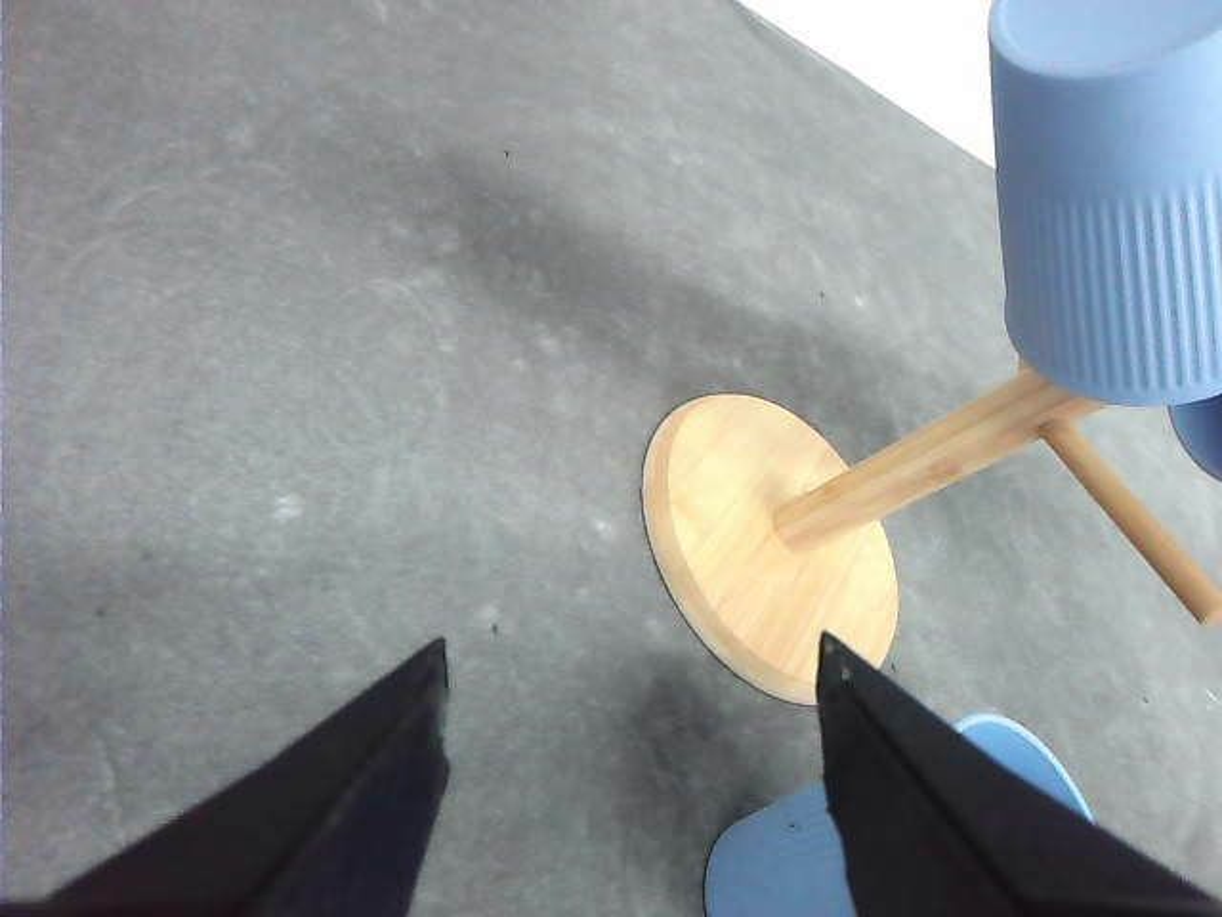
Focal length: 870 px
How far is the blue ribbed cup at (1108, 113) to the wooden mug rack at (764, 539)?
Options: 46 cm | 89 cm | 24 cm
24 cm
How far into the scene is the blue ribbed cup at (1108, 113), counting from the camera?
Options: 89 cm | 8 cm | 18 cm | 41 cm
18 cm
